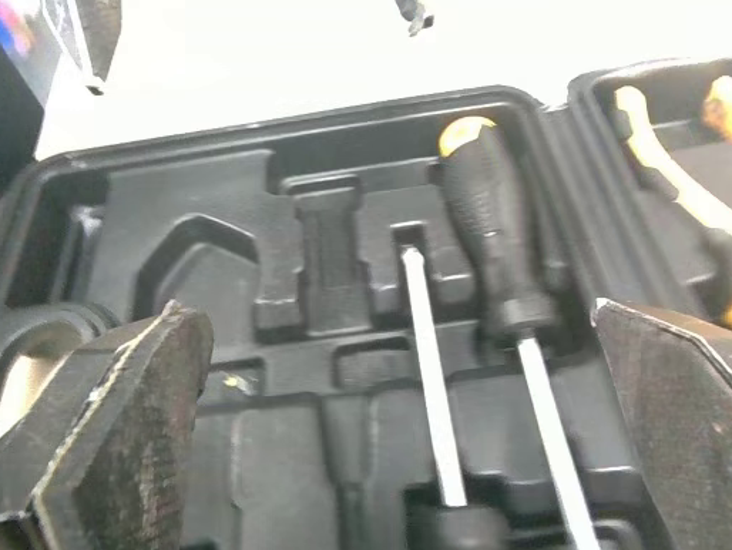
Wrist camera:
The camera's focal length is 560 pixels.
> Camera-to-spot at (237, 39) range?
26.3 cm
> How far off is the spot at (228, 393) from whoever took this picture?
15.9 cm
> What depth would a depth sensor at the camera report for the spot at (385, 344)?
16.4 cm
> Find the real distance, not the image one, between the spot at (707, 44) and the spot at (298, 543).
23.3 cm
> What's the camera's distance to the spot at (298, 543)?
12.6 cm
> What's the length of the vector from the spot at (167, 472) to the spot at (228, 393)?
8.4 cm
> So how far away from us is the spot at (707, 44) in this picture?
21.8 cm
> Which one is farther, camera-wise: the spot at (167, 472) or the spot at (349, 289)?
the spot at (349, 289)
